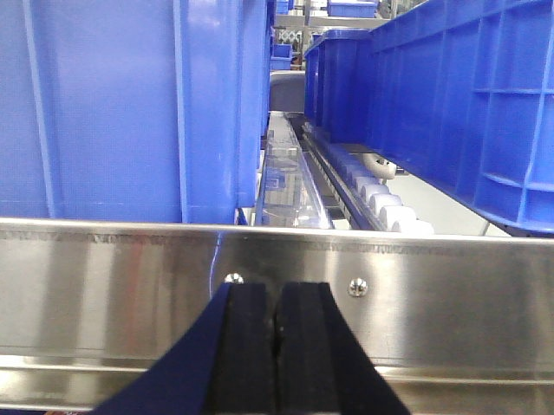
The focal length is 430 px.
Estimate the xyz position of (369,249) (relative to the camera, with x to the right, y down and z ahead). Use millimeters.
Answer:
(45, 20, 209)

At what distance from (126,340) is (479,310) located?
182 mm

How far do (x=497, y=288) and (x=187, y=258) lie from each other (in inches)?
6.10

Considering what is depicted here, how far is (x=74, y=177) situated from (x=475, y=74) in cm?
26.8

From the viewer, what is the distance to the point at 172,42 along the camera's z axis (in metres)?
0.207

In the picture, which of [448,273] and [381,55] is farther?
[381,55]

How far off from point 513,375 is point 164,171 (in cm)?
21.8

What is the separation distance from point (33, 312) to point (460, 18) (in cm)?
33.9

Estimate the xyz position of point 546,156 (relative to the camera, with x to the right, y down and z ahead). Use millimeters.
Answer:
(154, -29, 250)

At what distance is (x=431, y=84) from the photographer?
38.2 centimetres

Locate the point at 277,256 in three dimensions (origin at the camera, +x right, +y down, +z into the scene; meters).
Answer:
(0.000, 0.024, 0.211)

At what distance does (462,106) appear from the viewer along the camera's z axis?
322mm

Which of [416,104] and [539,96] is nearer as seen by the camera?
[539,96]

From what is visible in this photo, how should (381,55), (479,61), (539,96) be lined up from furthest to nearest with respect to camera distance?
(381,55) > (479,61) > (539,96)

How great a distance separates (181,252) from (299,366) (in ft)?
0.471

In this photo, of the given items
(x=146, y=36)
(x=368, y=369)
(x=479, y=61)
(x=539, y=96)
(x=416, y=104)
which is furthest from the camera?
(x=416, y=104)

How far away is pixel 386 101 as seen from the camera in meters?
0.518

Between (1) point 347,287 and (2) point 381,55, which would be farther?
(2) point 381,55

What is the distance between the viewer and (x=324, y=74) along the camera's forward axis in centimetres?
67.8

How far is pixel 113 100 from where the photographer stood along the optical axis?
0.206 meters

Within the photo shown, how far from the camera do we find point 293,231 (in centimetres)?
21.6

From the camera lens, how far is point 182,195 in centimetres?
23.3

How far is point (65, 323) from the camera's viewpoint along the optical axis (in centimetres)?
22.8
